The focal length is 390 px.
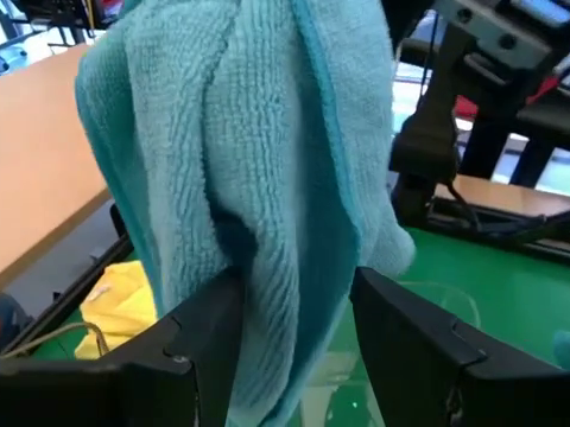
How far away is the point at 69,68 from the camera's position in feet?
3.775

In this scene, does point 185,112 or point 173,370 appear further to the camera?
point 185,112

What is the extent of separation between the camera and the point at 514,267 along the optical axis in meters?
0.544

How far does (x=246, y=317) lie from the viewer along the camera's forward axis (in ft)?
0.343

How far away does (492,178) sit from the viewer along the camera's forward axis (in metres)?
0.806

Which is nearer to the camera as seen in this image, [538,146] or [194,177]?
[194,177]

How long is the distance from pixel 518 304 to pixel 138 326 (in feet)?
1.513

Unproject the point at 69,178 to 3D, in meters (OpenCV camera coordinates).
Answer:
(-0.403, -0.065, 0.681)

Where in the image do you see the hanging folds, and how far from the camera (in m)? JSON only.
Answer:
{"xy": [272, 239], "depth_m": 0.097}

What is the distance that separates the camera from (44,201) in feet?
2.059

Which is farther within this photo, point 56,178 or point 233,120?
point 56,178

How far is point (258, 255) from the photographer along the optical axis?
9.9cm

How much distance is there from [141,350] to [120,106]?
0.077m

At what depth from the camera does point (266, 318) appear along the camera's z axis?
0.103 meters

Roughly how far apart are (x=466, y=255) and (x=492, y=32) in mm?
452

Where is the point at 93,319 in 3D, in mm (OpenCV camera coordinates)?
(-232, 128, 442)

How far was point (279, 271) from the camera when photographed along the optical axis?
9.9 centimetres

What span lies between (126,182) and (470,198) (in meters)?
0.640
